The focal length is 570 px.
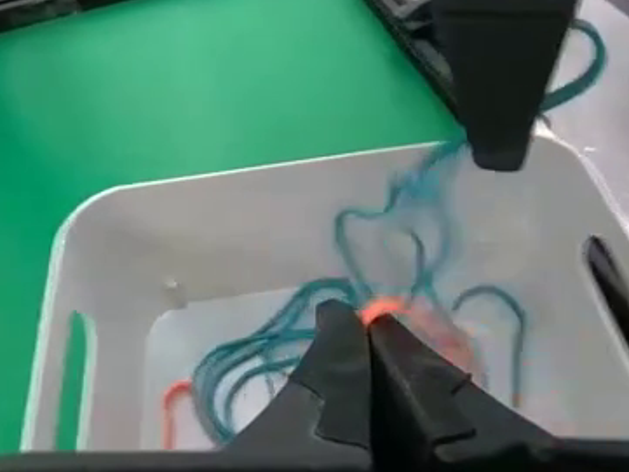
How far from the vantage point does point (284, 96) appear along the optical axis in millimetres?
363

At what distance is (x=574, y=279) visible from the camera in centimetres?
23.1

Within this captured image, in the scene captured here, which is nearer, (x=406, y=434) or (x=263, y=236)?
(x=406, y=434)

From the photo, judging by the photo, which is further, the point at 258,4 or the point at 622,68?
the point at 622,68

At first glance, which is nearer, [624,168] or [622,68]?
[624,168]

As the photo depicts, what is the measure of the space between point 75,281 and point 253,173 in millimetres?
80

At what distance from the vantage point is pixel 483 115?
0.435 ft

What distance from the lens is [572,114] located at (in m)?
1.542

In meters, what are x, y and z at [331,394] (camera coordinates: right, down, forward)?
(0.002, 0.020, 0.070)

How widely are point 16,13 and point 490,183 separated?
375 millimetres

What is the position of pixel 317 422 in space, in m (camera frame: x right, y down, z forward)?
(0.000, 0.021, 0.063)

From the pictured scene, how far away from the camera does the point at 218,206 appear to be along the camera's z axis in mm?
240

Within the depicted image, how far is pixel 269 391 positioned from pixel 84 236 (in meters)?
0.100

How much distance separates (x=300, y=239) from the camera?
26.0cm

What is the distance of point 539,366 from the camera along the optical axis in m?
0.241

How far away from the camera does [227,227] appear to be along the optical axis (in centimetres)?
24.8

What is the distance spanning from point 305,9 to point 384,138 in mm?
148
